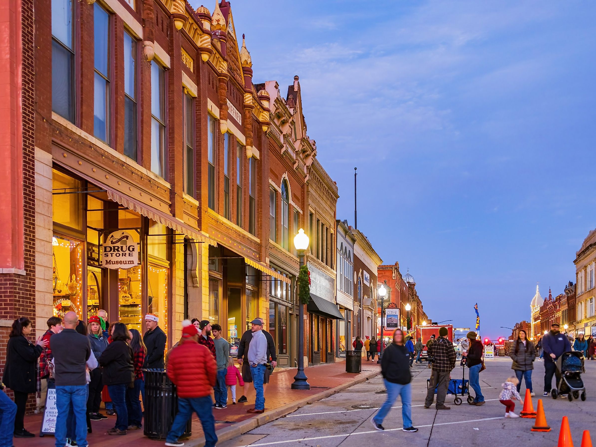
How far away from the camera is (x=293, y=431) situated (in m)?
12.6

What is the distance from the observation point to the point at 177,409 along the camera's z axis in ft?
36.0

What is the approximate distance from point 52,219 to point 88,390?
11.6 feet

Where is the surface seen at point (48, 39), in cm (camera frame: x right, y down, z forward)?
(-463, -342, 1353)

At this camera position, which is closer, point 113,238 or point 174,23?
point 113,238

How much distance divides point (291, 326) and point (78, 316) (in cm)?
2098

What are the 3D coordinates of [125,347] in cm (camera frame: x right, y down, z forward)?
(-268, 192, 1131)

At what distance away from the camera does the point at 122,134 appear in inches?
670

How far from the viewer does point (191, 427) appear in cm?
1167

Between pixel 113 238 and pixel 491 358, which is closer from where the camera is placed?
pixel 113 238

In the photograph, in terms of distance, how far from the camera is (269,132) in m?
30.2

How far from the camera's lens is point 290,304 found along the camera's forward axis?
35.4 m

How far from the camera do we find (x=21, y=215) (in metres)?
12.3

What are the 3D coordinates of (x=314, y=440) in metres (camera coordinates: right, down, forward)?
(0.26, 3.43, 11.52)

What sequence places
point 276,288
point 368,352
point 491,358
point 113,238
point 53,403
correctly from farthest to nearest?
point 491,358, point 368,352, point 276,288, point 113,238, point 53,403

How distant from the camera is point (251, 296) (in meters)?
28.5

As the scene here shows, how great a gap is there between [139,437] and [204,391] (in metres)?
2.04

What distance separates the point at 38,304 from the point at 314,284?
89.7 feet

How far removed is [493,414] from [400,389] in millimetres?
3355

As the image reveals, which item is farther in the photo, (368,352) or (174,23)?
(368,352)

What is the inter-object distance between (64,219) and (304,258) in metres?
22.9

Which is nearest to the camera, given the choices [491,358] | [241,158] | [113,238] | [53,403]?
[53,403]

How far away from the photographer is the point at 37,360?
1082cm
